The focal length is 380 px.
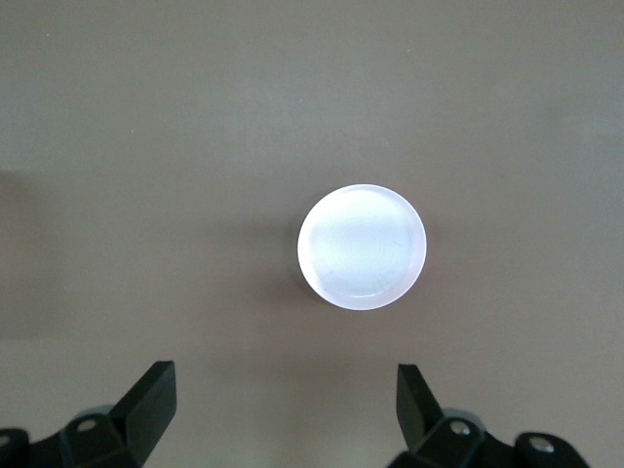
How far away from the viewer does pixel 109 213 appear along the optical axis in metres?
0.552

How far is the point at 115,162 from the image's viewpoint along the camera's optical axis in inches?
21.25

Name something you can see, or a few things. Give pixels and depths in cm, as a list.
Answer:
- pink plate (362, 247): 55.9 cm

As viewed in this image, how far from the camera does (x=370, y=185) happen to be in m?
0.530

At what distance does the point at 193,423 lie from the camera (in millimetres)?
613

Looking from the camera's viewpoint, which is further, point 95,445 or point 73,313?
point 73,313

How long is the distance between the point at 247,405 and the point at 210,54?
533 millimetres

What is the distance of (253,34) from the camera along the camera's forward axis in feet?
1.678

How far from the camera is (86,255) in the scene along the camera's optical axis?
56.4 cm

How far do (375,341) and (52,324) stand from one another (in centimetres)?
50.5

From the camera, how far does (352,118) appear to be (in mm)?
530

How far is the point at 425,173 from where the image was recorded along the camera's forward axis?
0.544 metres

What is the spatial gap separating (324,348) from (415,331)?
145 mm

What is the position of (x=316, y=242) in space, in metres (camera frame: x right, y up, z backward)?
(0.003, -0.010, -0.555)

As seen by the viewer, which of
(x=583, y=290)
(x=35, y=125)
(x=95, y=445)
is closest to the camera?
(x=95, y=445)

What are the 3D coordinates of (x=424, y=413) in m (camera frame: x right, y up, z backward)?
(0.033, -0.054, -0.114)

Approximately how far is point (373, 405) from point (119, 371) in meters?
0.411

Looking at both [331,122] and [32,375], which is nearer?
[331,122]
